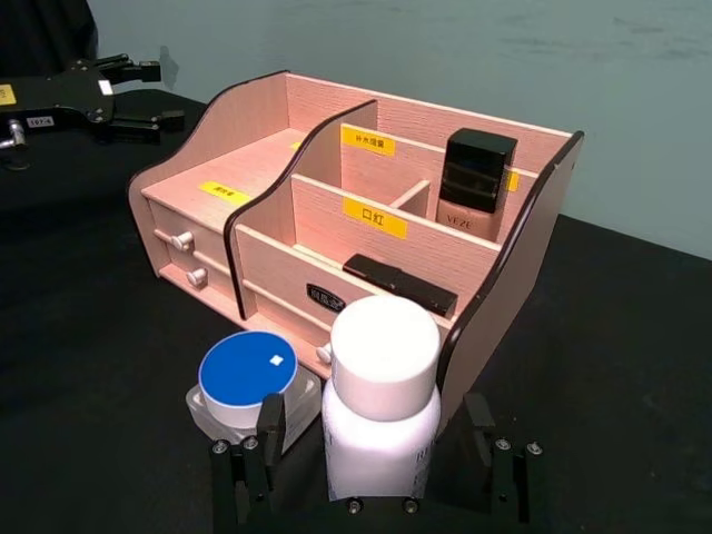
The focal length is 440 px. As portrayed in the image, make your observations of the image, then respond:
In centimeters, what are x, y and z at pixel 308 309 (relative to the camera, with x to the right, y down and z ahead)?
(-2.8, 2.7, 28.3)

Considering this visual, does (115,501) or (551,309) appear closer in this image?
(115,501)

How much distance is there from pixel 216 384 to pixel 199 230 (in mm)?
133

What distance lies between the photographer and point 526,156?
0.32 meters

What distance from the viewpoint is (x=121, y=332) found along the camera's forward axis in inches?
13.08

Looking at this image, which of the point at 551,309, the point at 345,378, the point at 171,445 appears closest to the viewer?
the point at 345,378

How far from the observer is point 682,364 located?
12.12 inches

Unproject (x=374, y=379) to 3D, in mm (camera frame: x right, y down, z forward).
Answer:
(6, 33, 129)

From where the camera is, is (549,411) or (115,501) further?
(549,411)

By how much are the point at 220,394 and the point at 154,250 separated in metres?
0.20

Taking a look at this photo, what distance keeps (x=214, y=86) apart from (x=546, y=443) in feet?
2.39

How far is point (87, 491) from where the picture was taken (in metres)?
0.24

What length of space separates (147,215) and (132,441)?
177 mm

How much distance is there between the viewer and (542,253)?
0.34 metres

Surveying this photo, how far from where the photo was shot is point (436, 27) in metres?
0.47

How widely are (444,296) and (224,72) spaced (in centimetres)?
61.7

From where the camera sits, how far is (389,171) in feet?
1.10

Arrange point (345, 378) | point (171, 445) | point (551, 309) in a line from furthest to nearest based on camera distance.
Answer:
point (551, 309), point (171, 445), point (345, 378)

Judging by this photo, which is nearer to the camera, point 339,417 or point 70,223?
point 339,417

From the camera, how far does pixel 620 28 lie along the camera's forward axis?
37.8 cm

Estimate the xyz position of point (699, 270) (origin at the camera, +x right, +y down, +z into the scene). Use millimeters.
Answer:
(312, 3, 391)

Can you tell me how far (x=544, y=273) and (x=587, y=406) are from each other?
14.0cm

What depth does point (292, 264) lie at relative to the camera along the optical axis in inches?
10.55
